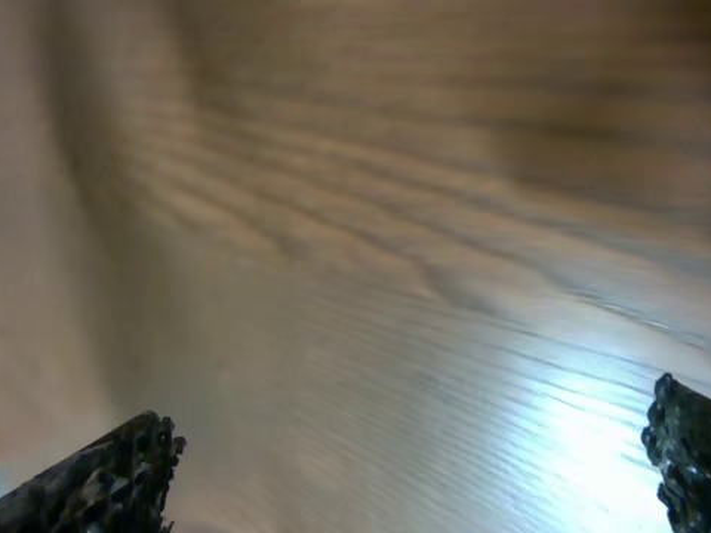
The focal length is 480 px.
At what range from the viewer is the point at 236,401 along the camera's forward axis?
10.68 inches

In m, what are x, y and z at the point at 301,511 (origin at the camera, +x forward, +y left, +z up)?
(0.247, 0.027, -0.125)

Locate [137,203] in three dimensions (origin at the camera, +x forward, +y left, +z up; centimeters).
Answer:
(31.2, 13.7, 4.0)

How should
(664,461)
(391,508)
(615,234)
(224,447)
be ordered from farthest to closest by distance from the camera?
1. (224,447)
2. (391,508)
3. (615,234)
4. (664,461)

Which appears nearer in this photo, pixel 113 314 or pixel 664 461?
pixel 664 461

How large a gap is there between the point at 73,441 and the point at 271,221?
0.379 m

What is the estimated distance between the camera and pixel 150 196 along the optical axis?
0.299 m

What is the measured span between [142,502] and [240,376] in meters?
0.180

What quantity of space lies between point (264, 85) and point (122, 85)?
0.445 feet

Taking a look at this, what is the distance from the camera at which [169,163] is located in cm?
27.9

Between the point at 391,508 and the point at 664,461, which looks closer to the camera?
the point at 664,461

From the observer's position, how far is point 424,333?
17.9 centimetres

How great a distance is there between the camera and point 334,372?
21.5 cm

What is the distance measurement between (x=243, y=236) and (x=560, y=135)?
0.159 m

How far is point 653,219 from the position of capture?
0.403 ft

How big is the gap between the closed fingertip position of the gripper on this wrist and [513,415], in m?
0.081

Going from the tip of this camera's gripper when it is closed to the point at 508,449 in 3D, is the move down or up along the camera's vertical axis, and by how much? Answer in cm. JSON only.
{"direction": "down", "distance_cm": 2.9}

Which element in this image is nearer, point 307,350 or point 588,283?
point 588,283

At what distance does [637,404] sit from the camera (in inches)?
5.21

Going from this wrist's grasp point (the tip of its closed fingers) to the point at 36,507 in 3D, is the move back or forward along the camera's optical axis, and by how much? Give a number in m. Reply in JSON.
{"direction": "back", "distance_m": 0.029}

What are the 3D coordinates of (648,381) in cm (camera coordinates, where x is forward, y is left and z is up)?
(12.9, -8.3, -3.2)

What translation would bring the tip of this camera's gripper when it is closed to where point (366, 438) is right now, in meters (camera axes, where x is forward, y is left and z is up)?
(0.113, 0.002, -0.040)

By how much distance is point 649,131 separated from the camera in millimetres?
120

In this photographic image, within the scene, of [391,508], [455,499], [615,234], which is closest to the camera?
[615,234]

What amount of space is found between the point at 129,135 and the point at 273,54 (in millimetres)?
140

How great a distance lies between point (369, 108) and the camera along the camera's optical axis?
0.180m

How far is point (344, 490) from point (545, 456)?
105 mm
